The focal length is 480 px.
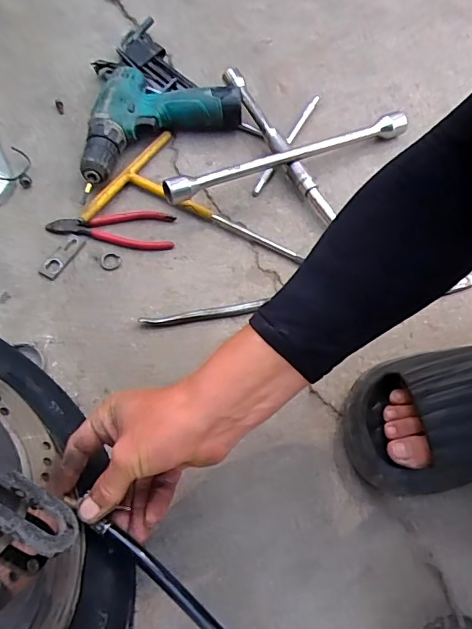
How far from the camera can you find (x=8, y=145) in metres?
0.624

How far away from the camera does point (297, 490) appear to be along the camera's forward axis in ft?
1.470

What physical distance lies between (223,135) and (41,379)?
40.1 centimetres

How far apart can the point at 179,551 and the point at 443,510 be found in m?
0.242

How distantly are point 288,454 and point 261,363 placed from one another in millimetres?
180

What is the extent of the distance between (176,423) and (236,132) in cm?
46.0

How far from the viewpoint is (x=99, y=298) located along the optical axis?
53.0 centimetres

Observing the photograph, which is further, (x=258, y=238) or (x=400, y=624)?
(x=258, y=238)

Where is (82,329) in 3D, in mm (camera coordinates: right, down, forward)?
(-165, 16, 514)

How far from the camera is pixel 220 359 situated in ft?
1.061

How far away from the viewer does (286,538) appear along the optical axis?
42.8cm

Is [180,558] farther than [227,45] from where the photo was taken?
No

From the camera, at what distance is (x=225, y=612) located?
0.399m

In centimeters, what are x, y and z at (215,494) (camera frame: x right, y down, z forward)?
(-1.9, 16.6, 44.2)

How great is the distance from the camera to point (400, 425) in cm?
44.9

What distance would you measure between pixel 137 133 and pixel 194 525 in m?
0.462

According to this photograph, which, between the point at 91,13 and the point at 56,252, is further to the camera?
the point at 91,13

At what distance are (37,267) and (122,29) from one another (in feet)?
1.361

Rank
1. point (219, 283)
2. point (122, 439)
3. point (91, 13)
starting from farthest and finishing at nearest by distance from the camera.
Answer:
point (91, 13)
point (219, 283)
point (122, 439)

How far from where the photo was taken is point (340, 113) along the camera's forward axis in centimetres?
67.7

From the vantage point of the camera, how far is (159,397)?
330 millimetres

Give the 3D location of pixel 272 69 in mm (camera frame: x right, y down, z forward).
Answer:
(54, -363, 710)

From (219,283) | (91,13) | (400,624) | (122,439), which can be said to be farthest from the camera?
(91,13)
